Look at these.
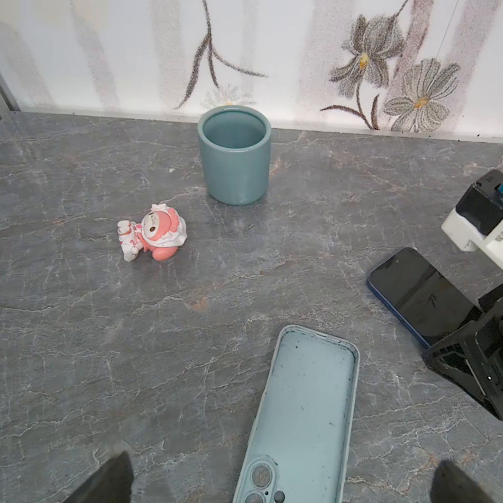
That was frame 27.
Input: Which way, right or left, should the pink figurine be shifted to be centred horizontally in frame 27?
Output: right
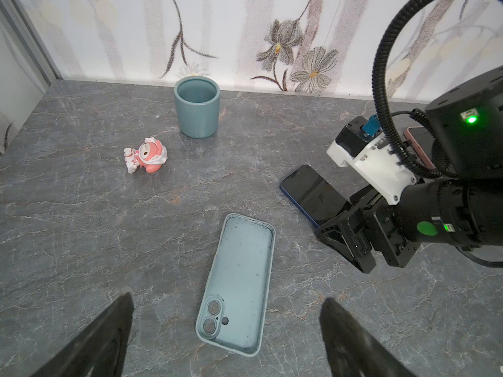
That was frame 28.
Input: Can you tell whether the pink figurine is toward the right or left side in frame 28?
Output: left
